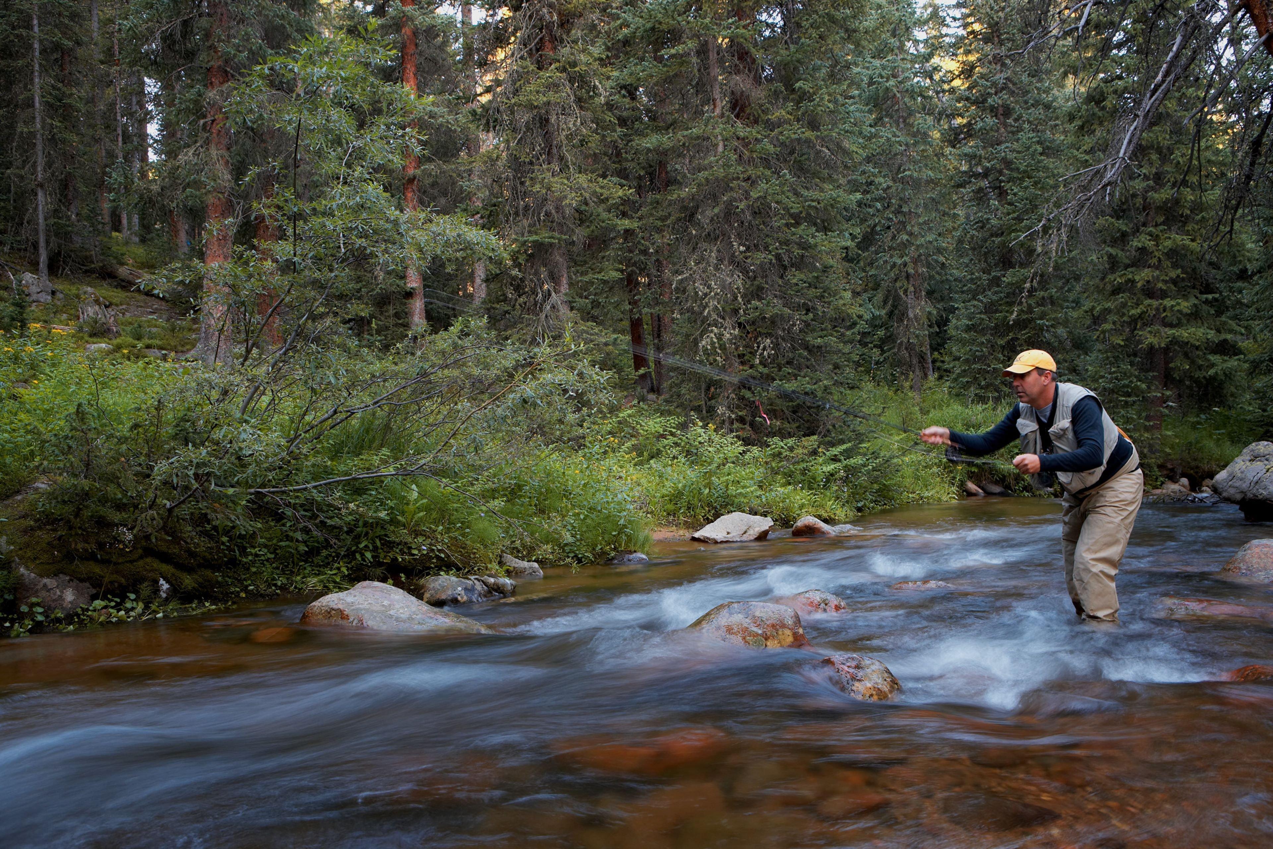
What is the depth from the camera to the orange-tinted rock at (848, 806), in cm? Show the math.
Edge pixels: (818, 813), (885, 796)
Physical size across the line of sight ≈ 25.9 cm
Apparent size = √((885 − 818)² + (813 − 796)²) = 69 px
Focal length ≈ 800 px
Depth = focal length × physical size ÷ apparent size = 800 × 25.9 ÷ 69 = 300.3 cm
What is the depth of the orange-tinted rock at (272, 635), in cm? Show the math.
Edge pixels: (250, 636), (294, 634)
Physical size across the line of sight ≈ 33.9 cm
Apparent size = √((294 − 250)² + (636 − 634)²) = 44 px
Depth = focal length × physical size ÷ apparent size = 800 × 33.9 ÷ 44 = 616.4 cm
